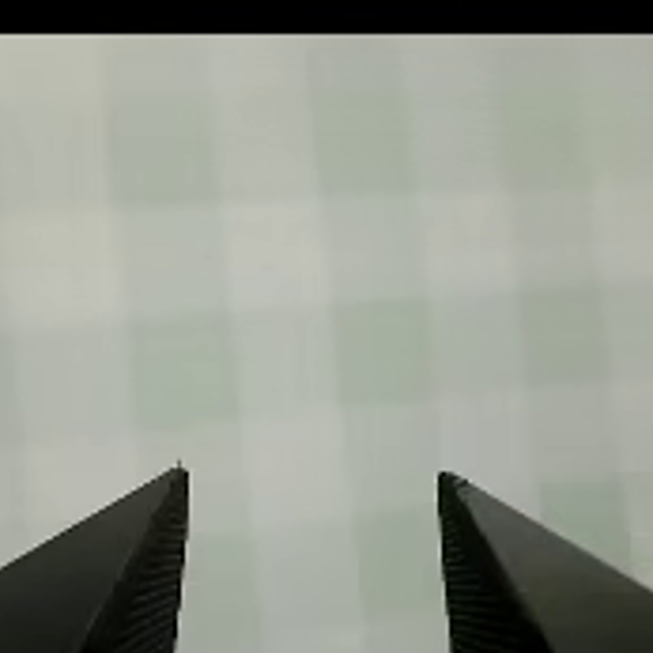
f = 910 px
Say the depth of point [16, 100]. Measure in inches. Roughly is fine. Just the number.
13
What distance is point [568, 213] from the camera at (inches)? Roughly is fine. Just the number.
15
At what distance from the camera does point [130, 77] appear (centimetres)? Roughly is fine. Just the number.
33
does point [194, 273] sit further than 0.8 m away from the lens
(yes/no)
no
